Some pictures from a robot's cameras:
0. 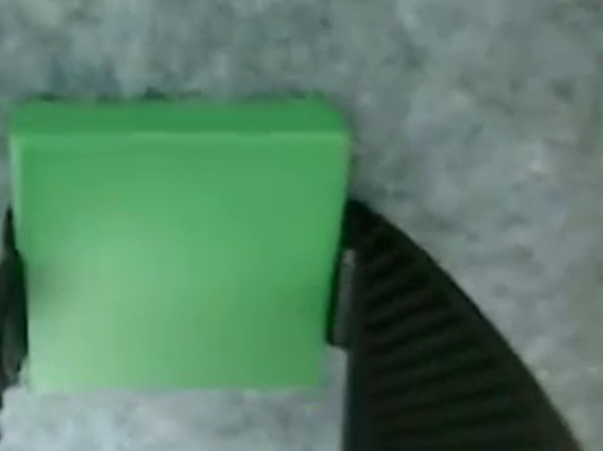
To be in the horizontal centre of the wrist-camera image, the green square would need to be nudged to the right.
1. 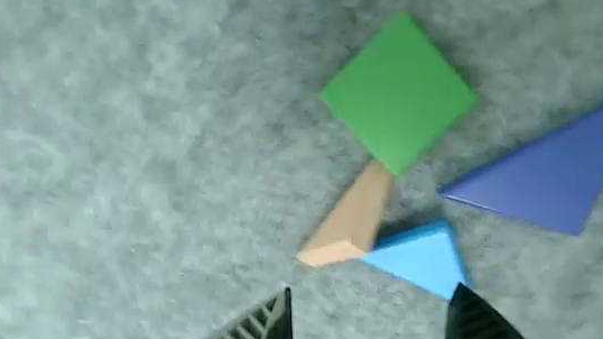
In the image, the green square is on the right.
